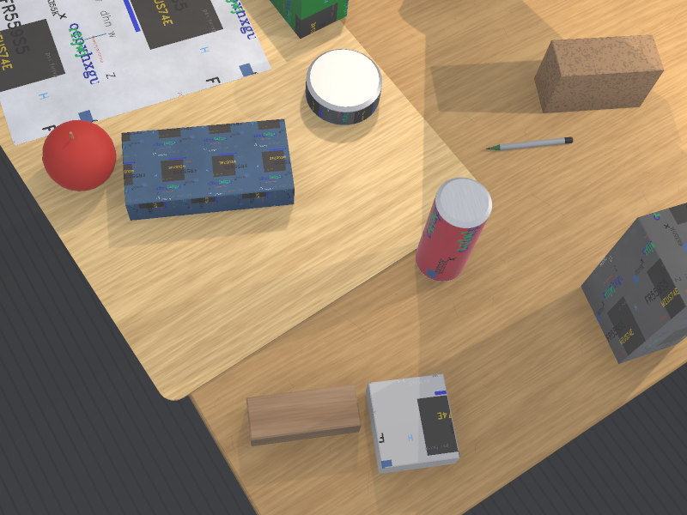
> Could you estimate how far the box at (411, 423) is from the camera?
~0.830 meters
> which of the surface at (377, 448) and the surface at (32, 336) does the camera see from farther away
the surface at (32, 336)
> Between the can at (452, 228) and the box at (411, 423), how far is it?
~0.188 meters
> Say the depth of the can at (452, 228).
~0.808 meters
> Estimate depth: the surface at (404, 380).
~0.847 meters
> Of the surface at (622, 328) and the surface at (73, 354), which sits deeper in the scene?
the surface at (73, 354)
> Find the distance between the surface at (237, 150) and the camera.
~0.927 meters
